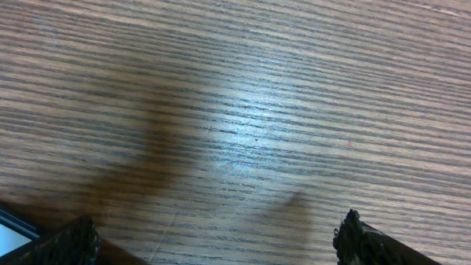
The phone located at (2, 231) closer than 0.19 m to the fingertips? yes
